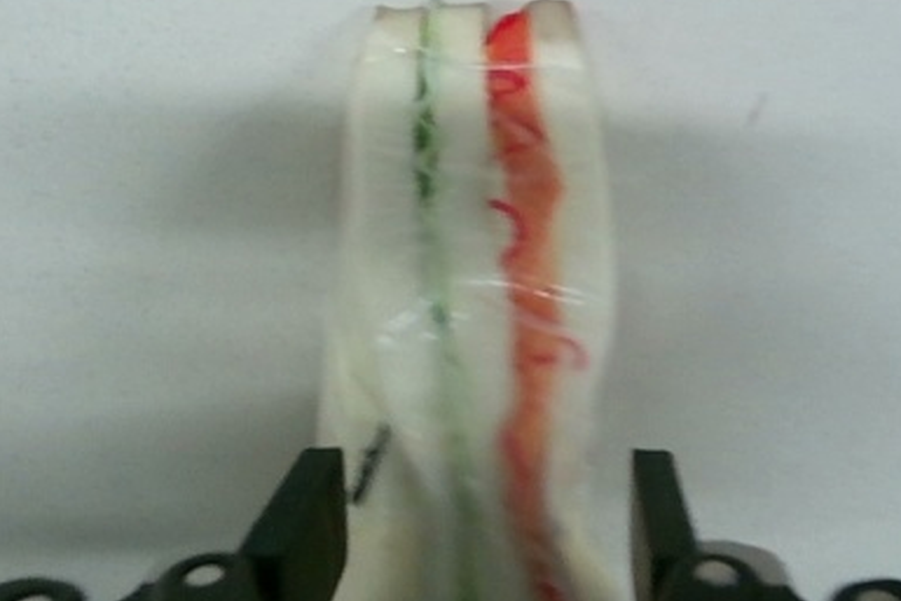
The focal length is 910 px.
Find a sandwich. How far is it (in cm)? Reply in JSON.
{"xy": [485, 235], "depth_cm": 17.7}
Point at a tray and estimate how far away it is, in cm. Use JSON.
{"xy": [87, 94], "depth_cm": 19.4}
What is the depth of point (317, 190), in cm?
21.0
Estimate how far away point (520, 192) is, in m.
0.178
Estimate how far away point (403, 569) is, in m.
0.173
